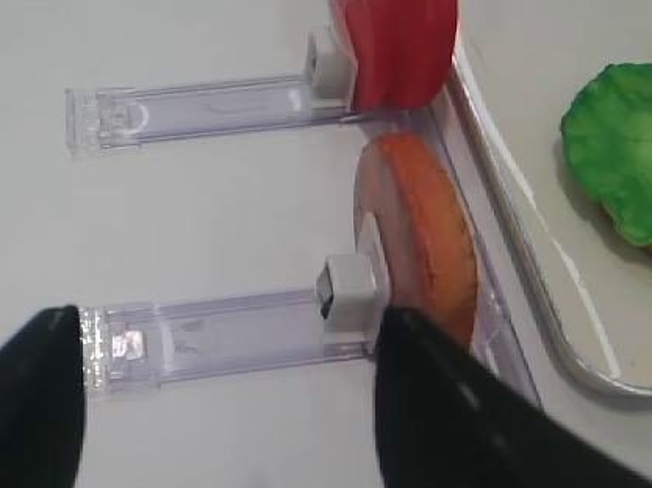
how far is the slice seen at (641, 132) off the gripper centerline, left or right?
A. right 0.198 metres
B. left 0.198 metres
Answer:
A
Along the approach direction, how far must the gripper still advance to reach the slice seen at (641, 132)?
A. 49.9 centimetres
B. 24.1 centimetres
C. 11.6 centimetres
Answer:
B
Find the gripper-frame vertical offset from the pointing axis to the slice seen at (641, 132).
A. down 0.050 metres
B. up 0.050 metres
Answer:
A
